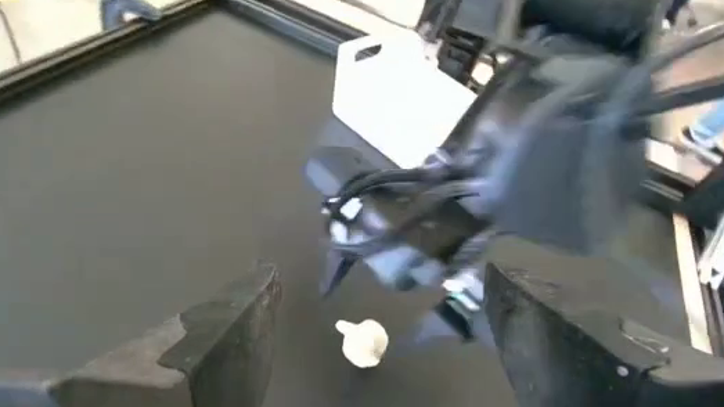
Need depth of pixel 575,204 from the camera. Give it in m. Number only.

0.182

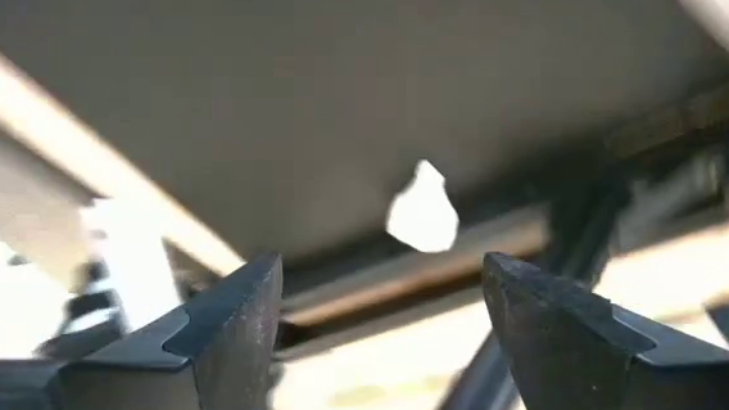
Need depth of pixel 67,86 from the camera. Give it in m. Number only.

0.213

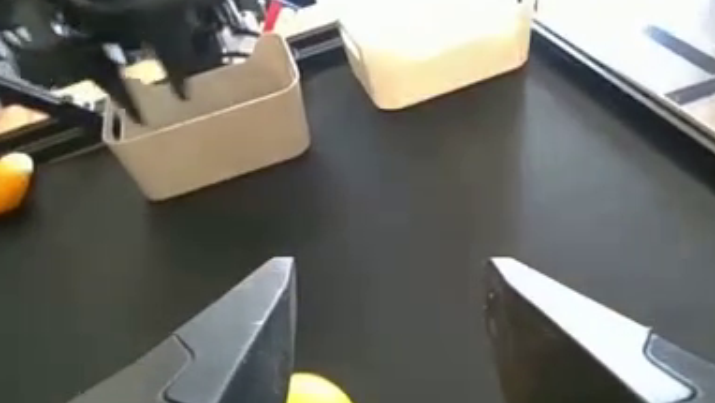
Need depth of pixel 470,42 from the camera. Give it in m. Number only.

0.621

